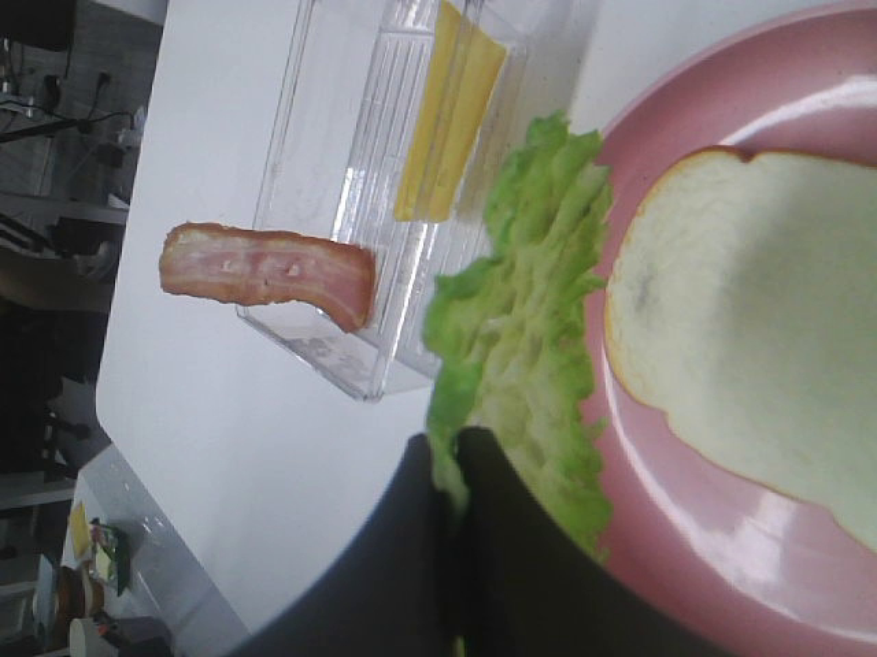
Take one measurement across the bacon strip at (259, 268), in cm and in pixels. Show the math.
Physical size ~ 11.1 cm
Edge pixels: (165, 248), (371, 293)
Size in the image = sqrt((371 - 165)**2 + (293 - 248)**2) = 211 px
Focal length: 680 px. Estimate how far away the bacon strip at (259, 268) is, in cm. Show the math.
Depth = focal length * physical size / size in the image = 680 * 11.1 / 211 = 35.8 cm
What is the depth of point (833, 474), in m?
0.19
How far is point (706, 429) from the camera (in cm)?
22.0
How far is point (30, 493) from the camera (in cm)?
242.8
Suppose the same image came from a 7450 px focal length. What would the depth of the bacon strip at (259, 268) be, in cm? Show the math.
Depth = focal length * physical size / size in the image = 7450 * 11.1 / 211 = 391.9 cm
